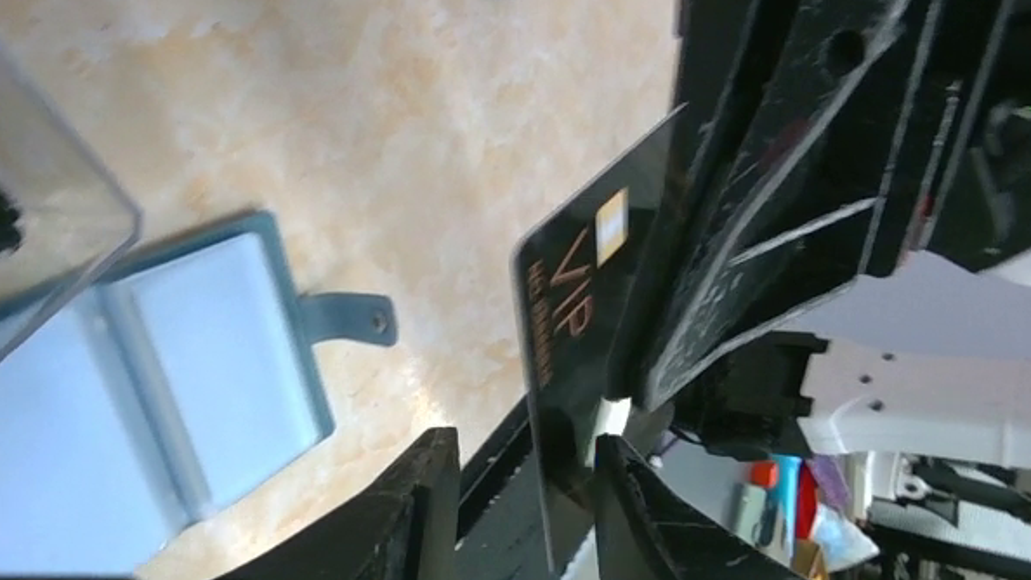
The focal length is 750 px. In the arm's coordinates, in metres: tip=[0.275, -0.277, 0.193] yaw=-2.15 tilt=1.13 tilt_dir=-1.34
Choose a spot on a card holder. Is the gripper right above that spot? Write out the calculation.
Card holder: at (120, 391)
Going straight down, the gripper lands at: (521, 453)
Gap right in the picture ≈ 0.012 m, ignoring height (the point only appears left of the landing spot because of the viewpoint)
Gap up in the picture ≈ -0.011 m, ignoring height (the point only appears above the landing spot because of the viewpoint)
Picture right, in the arm's axes = (cos(yaw), sin(yaw)) = (cos(-2.15), sin(-2.15)) = (-0.547, -0.837)
Picture up, in the arm's axes = (-sin(yaw), cos(yaw)) = (0.837, -0.547)
Move = gap right · picture right + gap up · picture up = 0.012 · (-0.547, -0.837) + (-0.011) · (0.837, -0.547) = (-0.016, -0.004) m
Target = tip + move = (0.275, -0.277) + (-0.016, -0.004) = (0.259, -0.281) m
Distance to move = √((-0.016)² + (-0.004)²) = 0.016 m
Lined up (within 0.02 m)? 0.016 < 0.02, so yes
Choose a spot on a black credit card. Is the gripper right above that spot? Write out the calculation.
Black credit card: at (575, 313)
Going straight down, the gripper lands at: (521, 453)
Gap right in the picture ≈ -0.006 m, ignoring height (the point only appears right of the landing spot because of the viewpoint)
Gap up in the picture ≈ 0.029 m
Picture right, in the arm's axes = (cos(yaw), sin(yaw)) = (cos(-2.15), sin(-2.15)) = (-0.547, -0.837)
Picture up, in the arm's axes = (-sin(yaw), cos(yaw)) = (0.837, -0.547)
Move = gap right · picture right + gap up · picture up = -0.006 · (-0.547, -0.837) + 0.029 · (0.837, -0.547) = (0.028, -0.011) m
Target = tip + move = (0.275, -0.277) + (0.028, -0.011) = (0.303, -0.288) m
Distance to move = √(0.028² + (-0.011)²) = 0.030 m
Lined up (within 0.02 m)? 0.030 ≥ 0.02, so no
